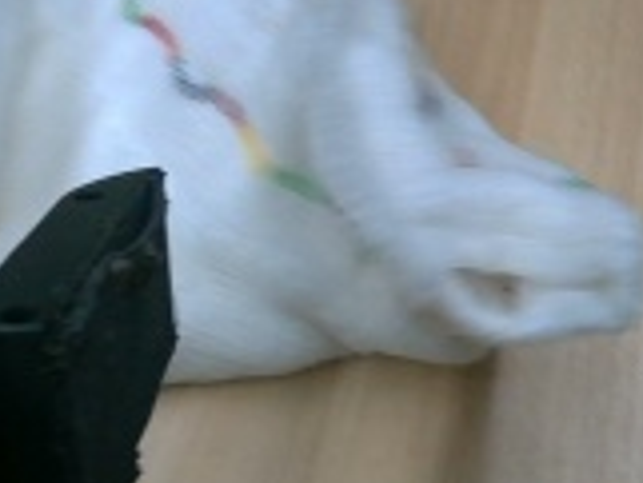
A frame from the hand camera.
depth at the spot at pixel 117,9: 202 mm.
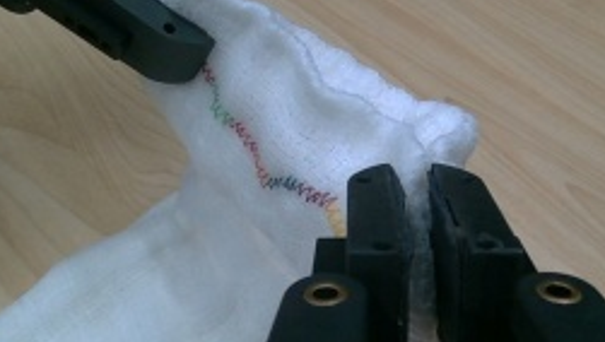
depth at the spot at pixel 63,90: 287 mm.
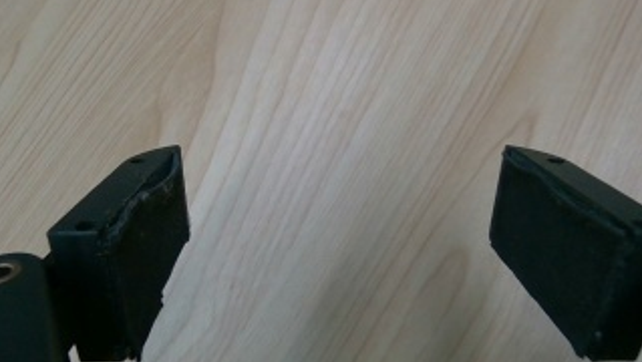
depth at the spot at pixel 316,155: 153 mm.
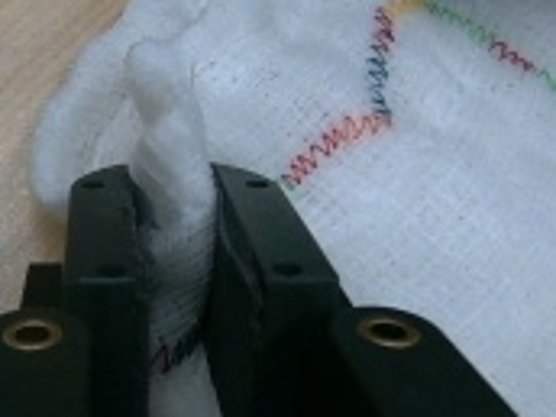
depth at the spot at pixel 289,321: 77 mm.
